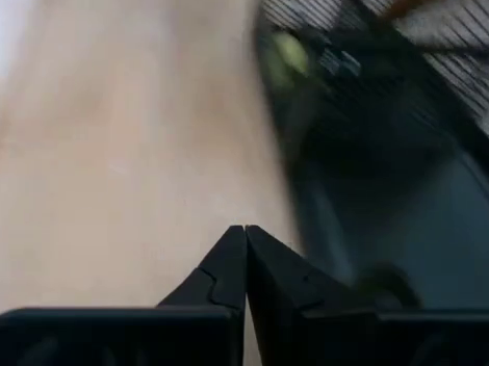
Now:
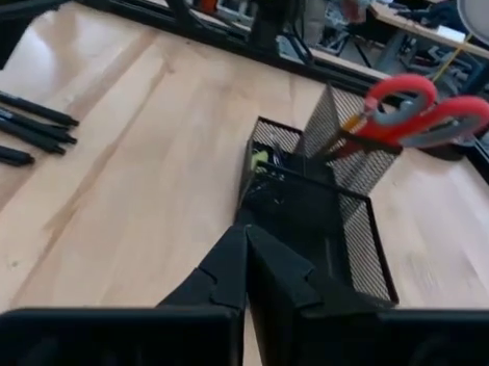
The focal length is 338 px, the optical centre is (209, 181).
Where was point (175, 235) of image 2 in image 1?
hidden
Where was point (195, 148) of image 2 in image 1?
[160, 79]
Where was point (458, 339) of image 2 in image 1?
on the gripper
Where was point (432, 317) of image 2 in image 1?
on the gripper
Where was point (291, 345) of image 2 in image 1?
on the gripper
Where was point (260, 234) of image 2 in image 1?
on the gripper
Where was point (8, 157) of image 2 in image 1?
out of view
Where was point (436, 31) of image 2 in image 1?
out of view
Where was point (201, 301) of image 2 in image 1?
on the gripper
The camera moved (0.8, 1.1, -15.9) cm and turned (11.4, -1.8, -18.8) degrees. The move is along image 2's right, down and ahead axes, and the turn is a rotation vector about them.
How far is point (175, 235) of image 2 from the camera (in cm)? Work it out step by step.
Match in image 1: hidden, so can't triangulate
Estimated depth: about 26.7 cm
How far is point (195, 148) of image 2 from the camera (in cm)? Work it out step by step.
Match in image 1: (160, 79)
Lens distortion: small
Corrected for the turn = (160, 79) rotated by (-11.4, 1.8, 18.8) degrees = (196, 140)
Disparity in y = 140 - 148 = -8 px, too small to triangulate
Estimated depth: about 35.6 cm
